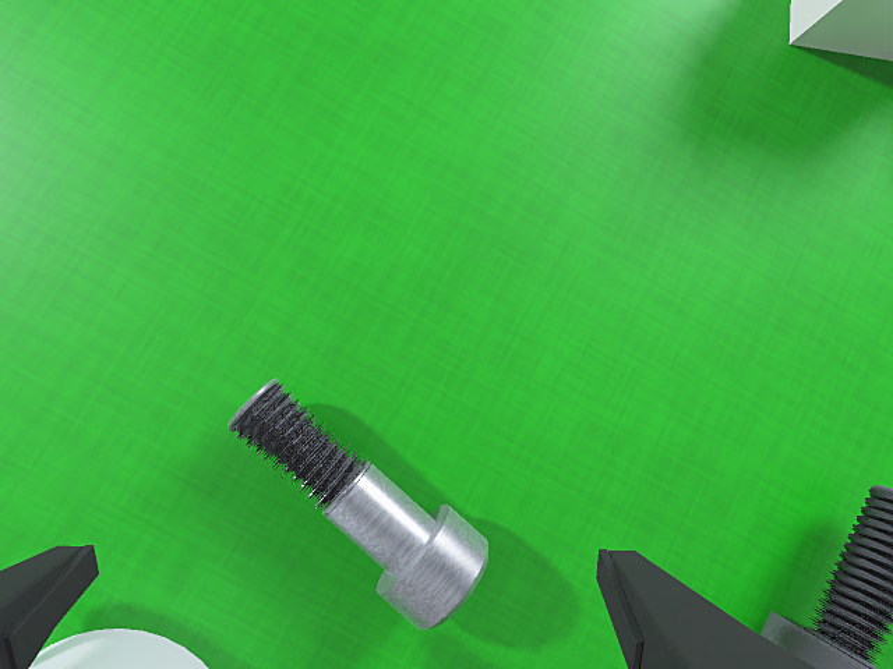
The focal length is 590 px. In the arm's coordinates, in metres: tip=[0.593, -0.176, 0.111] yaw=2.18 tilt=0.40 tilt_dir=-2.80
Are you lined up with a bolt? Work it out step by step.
Bolt: pixel (370, 510)
Going straight down, the gripper lands at: (355, 515)
Error right in the image ≈ 0.004 m
Error up in the image ≈ 0.002 m
Image right, in the arm's axes = (cos(yaw), sin(yaw)) = (cos(2.18), sin(2.18)) = (-0.572, 0.820)
Image up, in the arm's axes = (-sin(yaw), cos(yaw)) = (-0.820, -0.572)
Move = error right × image right + error up × image up = 0.004 × (-0.572, 0.820) + 0.002 × (-0.820, -0.572) = (-0.004, 0.002) m
Goal = tip + move = (0.593, -0.176) + (-0.004, 0.002) = (0.589, -0.174) m
Distance to move = √((-0.004)² + 0.002²) = 0.004 m
Lined up (within 0.02 m)? 0.004 < 0.02, so yes
